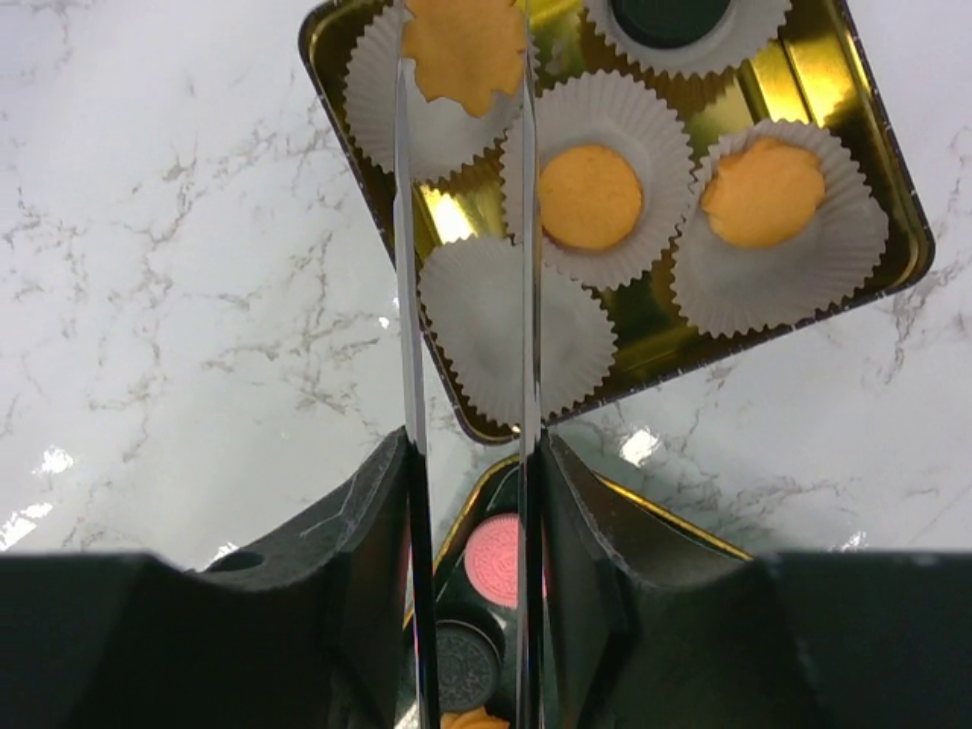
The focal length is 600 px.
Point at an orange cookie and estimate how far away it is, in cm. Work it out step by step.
Pixel: (593, 201)
Opposite edges: (591, 145), (591, 251)
Apparent span = 251 - 145 = 106 px
Real span ≈ 4.2 cm
Depth = focal length × real span / apparent span = 600 × 4.2 / 106 = 23.8 cm
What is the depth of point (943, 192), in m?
0.235
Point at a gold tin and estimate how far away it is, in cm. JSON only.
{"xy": [811, 75], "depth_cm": 21.8}
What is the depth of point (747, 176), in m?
0.220
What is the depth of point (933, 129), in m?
0.232
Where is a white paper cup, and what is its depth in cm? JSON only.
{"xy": [609, 110], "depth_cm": 22.9}
